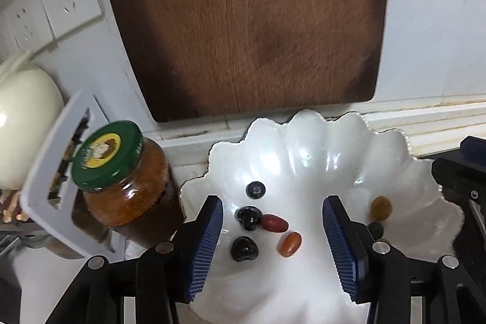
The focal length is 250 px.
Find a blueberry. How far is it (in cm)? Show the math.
Pixel: (243, 248)
Endpoints: (230, 250), (258, 246)
Apparent size = √((258 − 230)² + (250 − 246)²) = 28 px
Real size ≈ 2.8 cm
Depth = focal length × real size ÷ apparent size = 250 × 2.8 ÷ 28 = 25.0 cm
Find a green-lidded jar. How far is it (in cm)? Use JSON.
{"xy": [119, 169], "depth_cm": 16.9}
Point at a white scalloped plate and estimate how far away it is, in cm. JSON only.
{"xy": [285, 309], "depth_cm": 19.4}
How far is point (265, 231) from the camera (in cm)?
26.0
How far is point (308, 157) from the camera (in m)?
0.31
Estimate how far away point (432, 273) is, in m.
0.06
